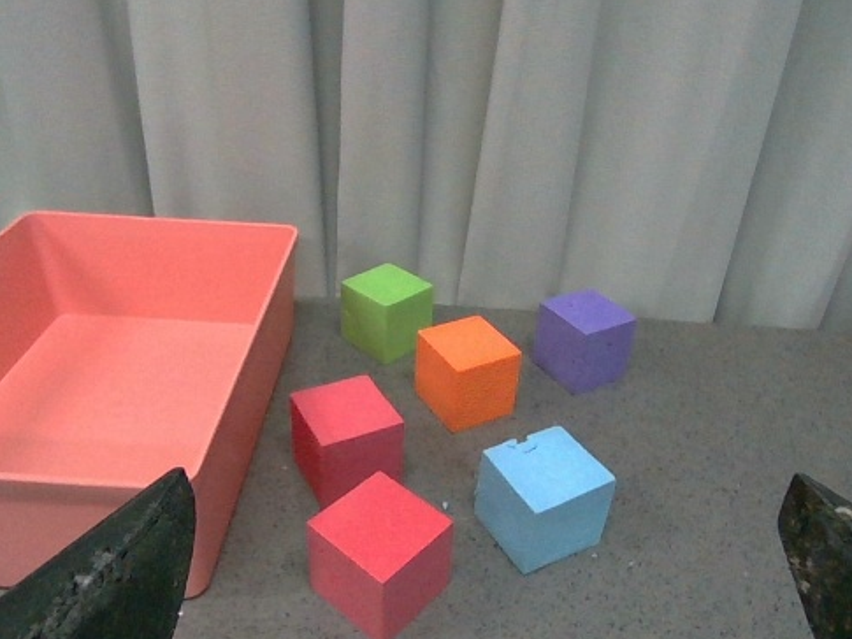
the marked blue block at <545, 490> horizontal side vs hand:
right
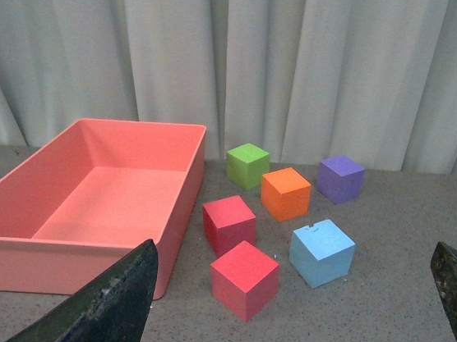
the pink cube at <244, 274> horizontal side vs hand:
left
